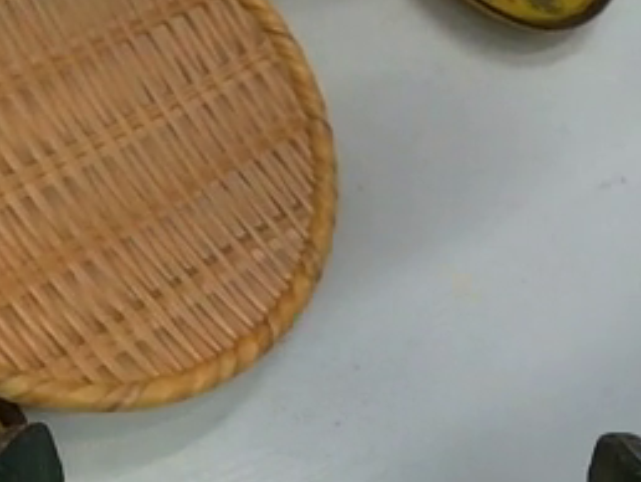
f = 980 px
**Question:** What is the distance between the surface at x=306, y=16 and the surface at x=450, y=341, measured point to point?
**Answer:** Approximately 14.1 centimeters.

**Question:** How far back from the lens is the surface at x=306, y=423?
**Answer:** I'd estimate 34.8 centimeters.

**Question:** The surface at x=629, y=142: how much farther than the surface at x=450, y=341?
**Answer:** Approximately 8.9 centimeters.

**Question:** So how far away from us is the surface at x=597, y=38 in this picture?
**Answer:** The depth is 48.6 centimeters.

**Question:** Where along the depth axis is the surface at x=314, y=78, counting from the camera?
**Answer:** The surface at x=314, y=78 sits about 36.3 centimeters away.

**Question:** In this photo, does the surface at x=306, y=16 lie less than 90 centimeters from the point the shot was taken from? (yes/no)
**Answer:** Yes.

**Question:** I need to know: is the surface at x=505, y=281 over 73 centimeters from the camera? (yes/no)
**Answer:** No.

